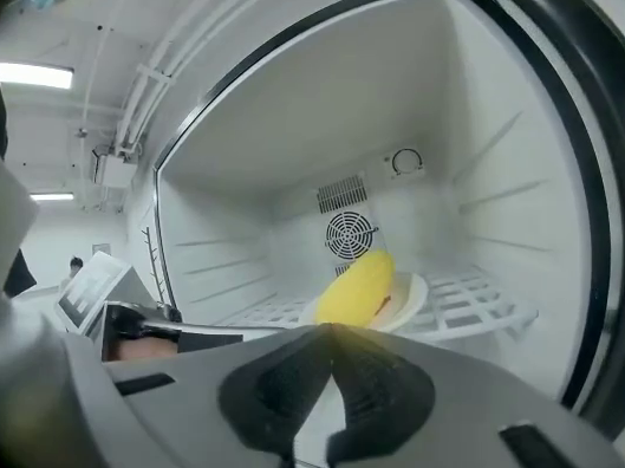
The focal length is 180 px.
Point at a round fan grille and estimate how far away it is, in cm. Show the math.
Location: (347, 233)
Edge pixels: (333, 252), (364, 218)
Apparent size = √((364 - 333)² + (252 - 218)²) = 46 px
Real size ≈ 7.8 cm
Depth = focal length × real size / apparent size = 180 × 7.8 / 46 = 30.5 cm
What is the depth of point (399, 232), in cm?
26.5
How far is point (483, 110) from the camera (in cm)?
9.3
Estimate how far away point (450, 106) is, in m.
0.138
